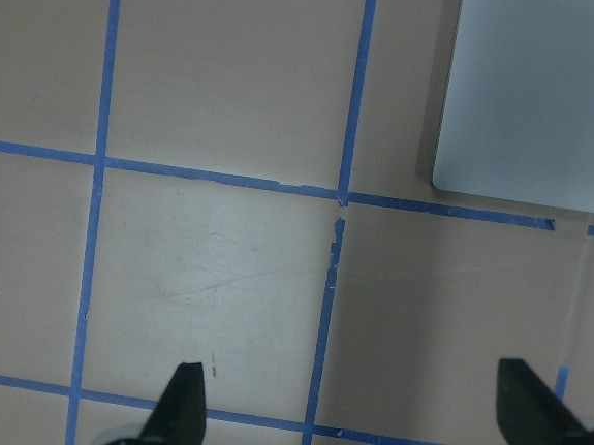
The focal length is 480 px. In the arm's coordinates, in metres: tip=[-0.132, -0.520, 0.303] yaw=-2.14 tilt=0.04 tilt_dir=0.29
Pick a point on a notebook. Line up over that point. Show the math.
Notebook: pixel (546, 83)
Spot straight below the gripper: (332, 233)
Error right in the image ≈ 0.197 m
Error up in the image ≈ 0.140 m
Image right, in the arm's axes = (cos(yaw), sin(yaw)) = (cos(-2.14), sin(-2.14)) = (-0.539, -0.842)
Image up, in the arm's axes = (-sin(yaw), cos(yaw)) = (0.842, -0.539)
Move = error right * image right + error up * image up = 0.197 * (-0.539, -0.842) + 0.140 * (0.842, -0.539) = (0.012, -0.241) m
Goal = tip + move = (-0.132, -0.520) + (0.012, -0.241) = (-0.120, -0.761) m
Length of the move = sqrt(0.012^2 + (-0.241)^2) = 0.241 m
Lined up to begin with (within 0.02 m)? 0.241 >= 0.02, so no
